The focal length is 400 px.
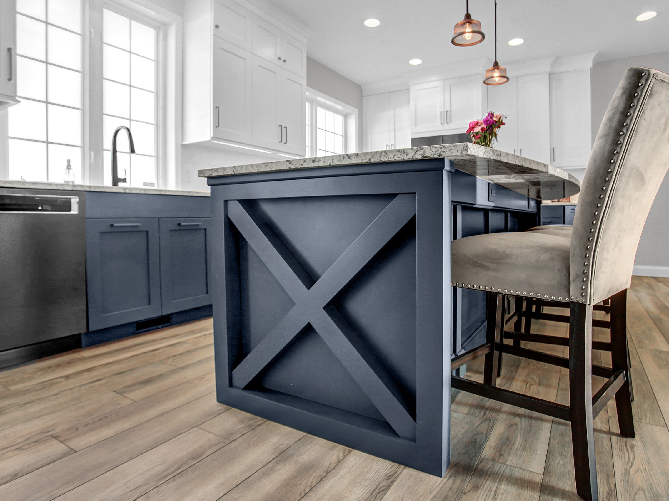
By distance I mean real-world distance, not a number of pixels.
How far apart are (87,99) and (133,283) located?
1471 mm

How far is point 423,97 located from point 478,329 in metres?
4.54

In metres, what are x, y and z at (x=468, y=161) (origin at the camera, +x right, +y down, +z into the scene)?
(0.35, -0.23, 1.04)

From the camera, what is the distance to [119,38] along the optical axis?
3065 mm

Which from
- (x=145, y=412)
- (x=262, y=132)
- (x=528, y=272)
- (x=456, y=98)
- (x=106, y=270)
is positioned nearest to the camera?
(x=528, y=272)

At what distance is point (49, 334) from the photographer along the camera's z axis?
199cm

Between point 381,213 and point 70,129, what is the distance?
2.71 m

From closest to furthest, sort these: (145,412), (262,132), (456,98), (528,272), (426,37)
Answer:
(528,272)
(145,412)
(262,132)
(426,37)
(456,98)

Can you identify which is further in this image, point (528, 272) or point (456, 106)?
point (456, 106)

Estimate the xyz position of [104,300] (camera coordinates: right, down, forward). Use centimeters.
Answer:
(-128, 28, 221)

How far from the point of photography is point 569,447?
3.86 feet

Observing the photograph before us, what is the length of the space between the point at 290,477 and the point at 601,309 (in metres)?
2.10

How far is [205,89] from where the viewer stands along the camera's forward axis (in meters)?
3.28

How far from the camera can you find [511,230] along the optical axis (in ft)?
8.31

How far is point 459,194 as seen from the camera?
1259 mm

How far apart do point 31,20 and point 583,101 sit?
18.9ft

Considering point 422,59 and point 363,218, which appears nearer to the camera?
point 363,218

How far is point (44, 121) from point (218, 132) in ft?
3.90

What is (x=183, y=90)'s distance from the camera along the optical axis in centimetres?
340

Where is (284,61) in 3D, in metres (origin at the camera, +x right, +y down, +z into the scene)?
(-0.51, -1.92, 4.05)

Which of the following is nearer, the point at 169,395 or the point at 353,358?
the point at 353,358

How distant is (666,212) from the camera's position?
510cm

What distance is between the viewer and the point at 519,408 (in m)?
1.46
